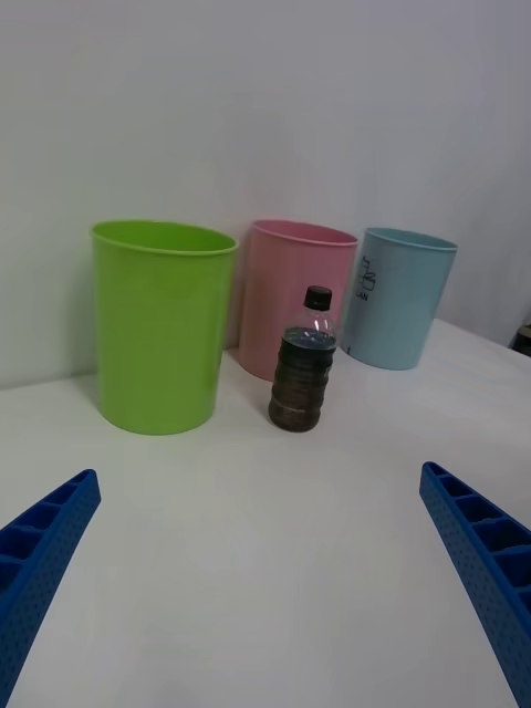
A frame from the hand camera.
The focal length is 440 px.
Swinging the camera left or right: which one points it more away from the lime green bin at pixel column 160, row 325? Right.
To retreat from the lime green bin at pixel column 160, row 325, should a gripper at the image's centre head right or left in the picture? Right.
